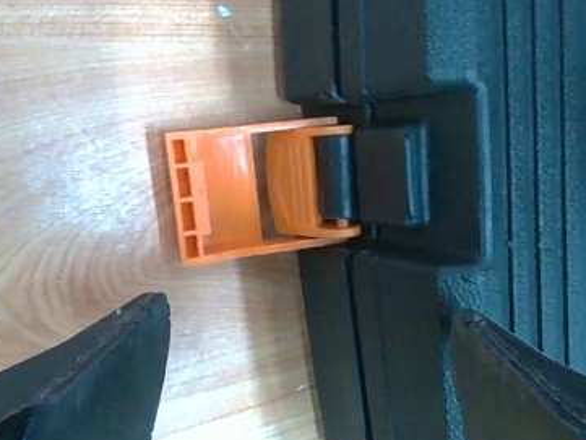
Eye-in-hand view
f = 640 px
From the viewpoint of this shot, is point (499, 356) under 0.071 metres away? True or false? false
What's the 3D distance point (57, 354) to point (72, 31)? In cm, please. 8.9 centimetres
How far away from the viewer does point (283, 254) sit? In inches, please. 7.9 inches
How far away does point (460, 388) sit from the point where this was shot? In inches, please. 5.2 inches
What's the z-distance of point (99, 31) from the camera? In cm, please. 16.2 centimetres
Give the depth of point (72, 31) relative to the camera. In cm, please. 15.8 centimetres
